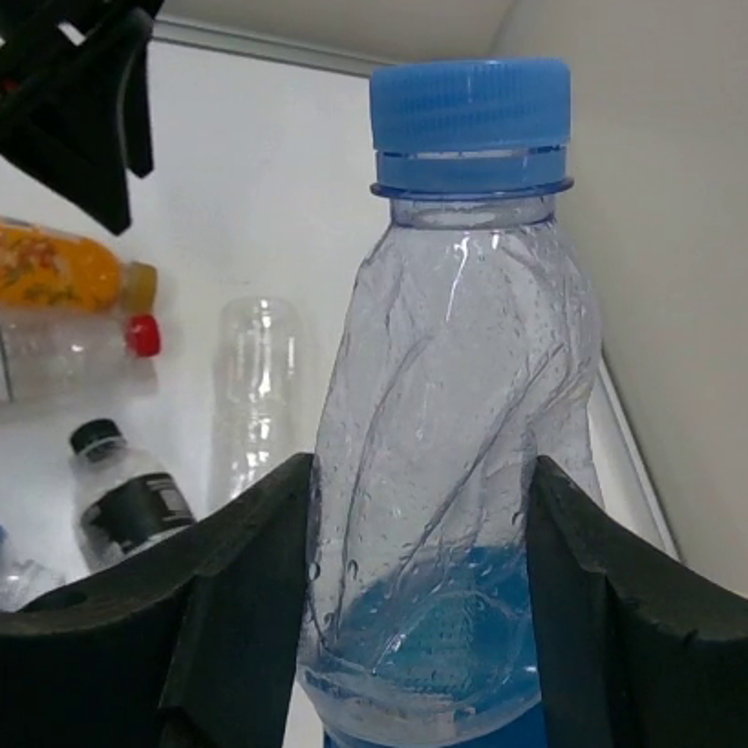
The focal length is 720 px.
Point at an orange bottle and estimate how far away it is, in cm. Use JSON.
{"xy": [35, 266], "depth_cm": 49.3}
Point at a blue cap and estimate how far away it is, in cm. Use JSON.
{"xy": [470, 110], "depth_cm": 11.0}
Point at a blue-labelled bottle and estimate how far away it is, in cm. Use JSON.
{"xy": [465, 368], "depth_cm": 12.5}
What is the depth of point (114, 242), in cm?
59.5
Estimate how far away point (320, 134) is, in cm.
76.1
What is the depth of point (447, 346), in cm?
12.4
